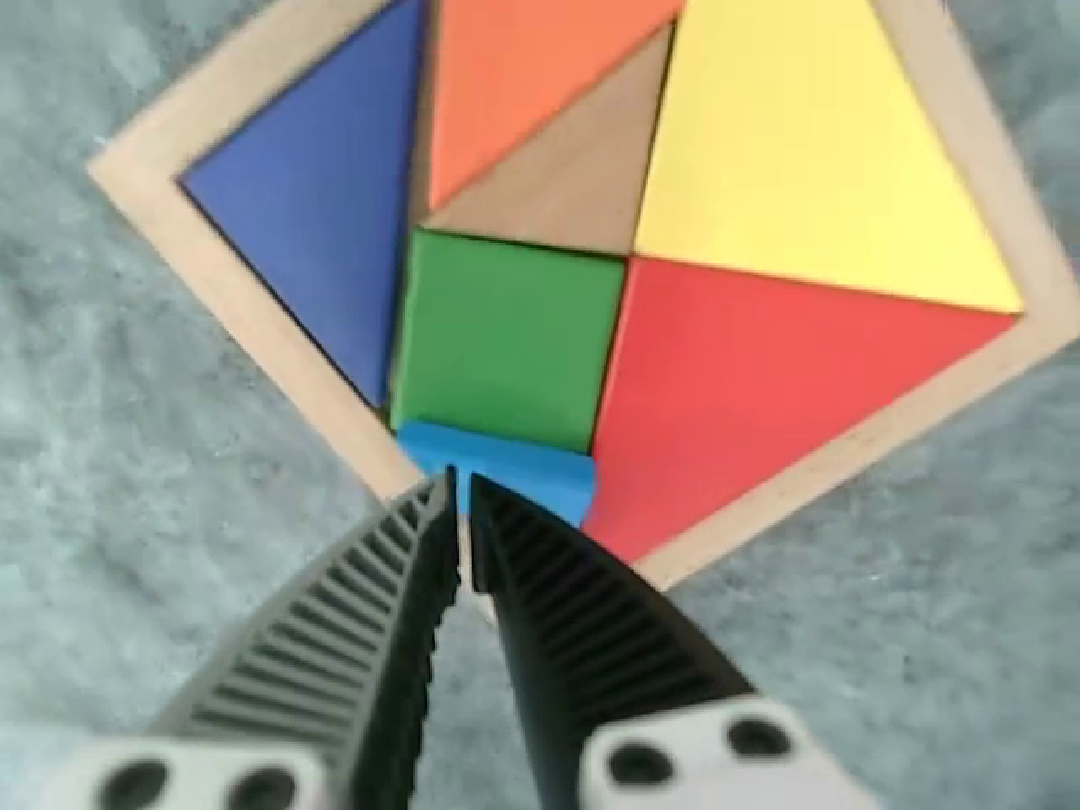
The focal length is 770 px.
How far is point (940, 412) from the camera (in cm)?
13.6
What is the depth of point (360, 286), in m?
0.130
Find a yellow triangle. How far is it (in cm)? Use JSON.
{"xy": [809, 161], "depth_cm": 12.1}
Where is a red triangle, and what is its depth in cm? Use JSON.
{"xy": [768, 378], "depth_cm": 13.4}
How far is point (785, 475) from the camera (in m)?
0.142
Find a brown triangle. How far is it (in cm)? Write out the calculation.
Pixel: (567, 184)
Edge pixels: (545, 124), (633, 232)
Size in the image = √((633 - 545)² + (232 - 124)²) = 139 px
True size ≈ 2.2 cm
Distance = focal length · true size / size in the image = 770 · 2.2 / 139 = 12.2 cm
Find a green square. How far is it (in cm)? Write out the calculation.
Pixel: (505, 328)
Edge pixels: (399, 327), (607, 355)
Size in the image = √((607 - 399)² + (355 - 327)²) = 210 px
True size ≈ 3.6 cm
Distance = focal length · true size / size in the image = 770 · 3.6 / 210 = 13.2 cm
